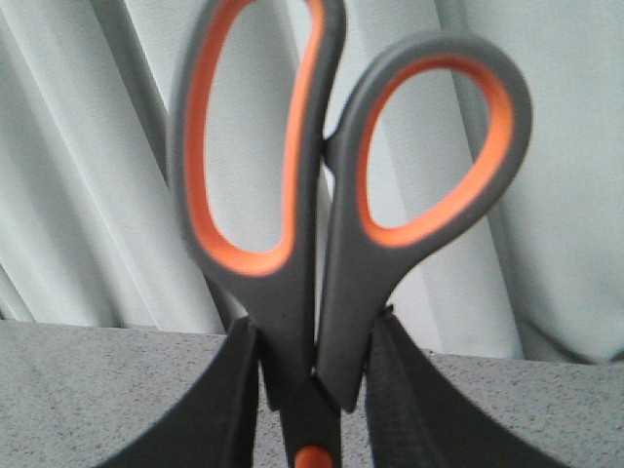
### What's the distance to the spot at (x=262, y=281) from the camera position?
roughly 11.0 centimetres

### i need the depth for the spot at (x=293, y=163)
roughly 11.2 centimetres

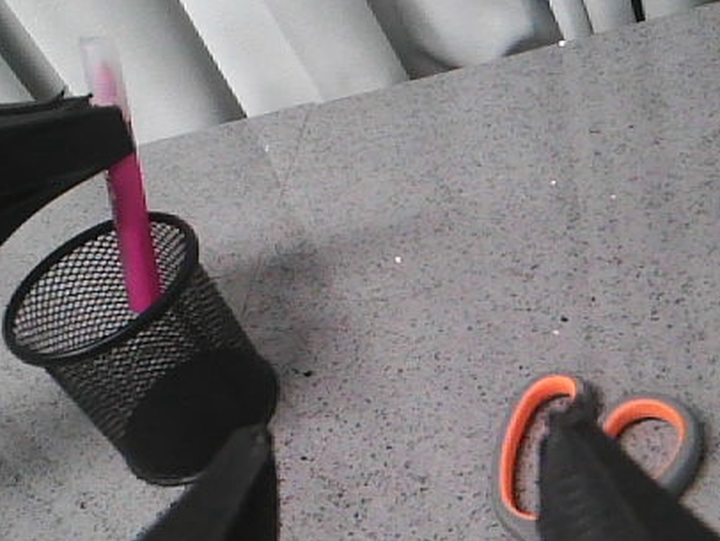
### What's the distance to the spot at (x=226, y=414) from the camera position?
roughly 41.0 centimetres

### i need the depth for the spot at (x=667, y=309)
roughly 37.8 centimetres

